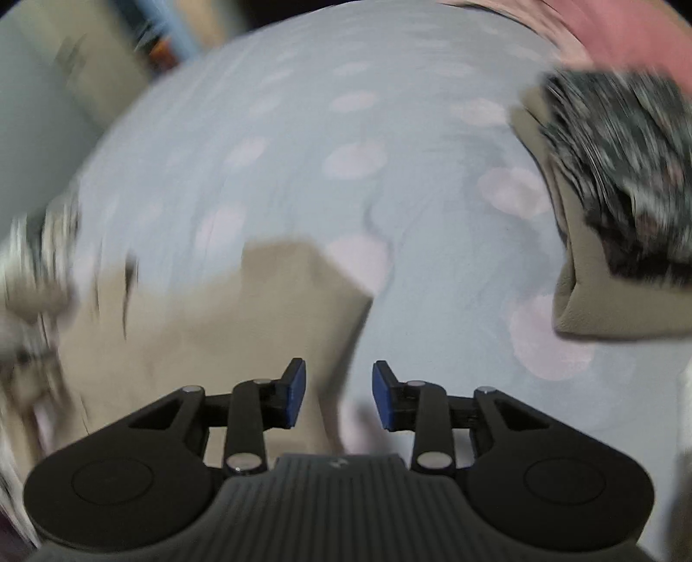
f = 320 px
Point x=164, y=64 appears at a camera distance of 2.472 meters.
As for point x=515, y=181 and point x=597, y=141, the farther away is point x=515, y=181.
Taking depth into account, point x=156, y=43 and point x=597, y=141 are 4.142 meters apart.
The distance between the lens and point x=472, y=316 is 0.220 meters.
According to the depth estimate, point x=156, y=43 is 2.384 meters from the camera.
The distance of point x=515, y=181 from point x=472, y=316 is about 0.151 meters.
